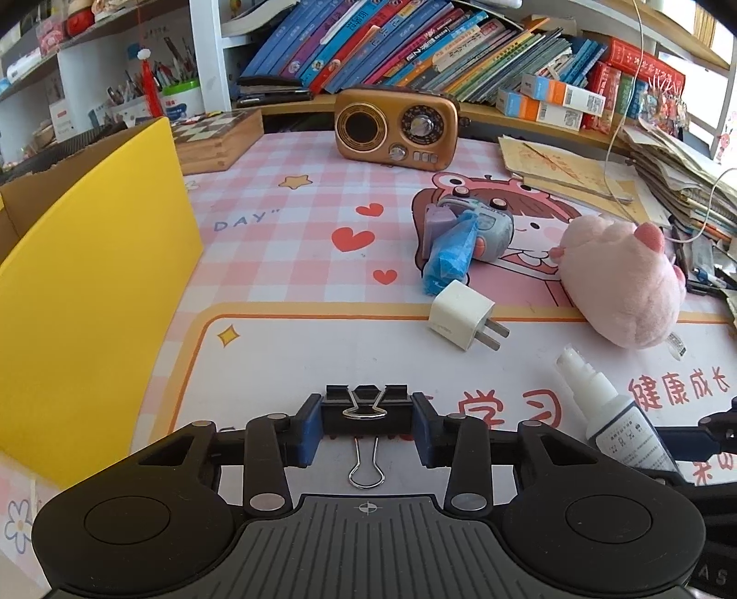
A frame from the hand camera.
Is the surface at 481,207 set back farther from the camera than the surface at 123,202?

yep

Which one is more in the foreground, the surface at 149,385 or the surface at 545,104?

the surface at 149,385

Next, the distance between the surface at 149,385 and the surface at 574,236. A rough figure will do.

296 mm

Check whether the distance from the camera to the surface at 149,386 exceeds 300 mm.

nope

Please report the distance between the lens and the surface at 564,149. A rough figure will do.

461 mm

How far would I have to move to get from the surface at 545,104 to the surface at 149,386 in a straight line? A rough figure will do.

622 mm

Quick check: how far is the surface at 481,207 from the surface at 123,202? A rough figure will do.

234 mm

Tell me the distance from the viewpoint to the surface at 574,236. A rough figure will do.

206 mm

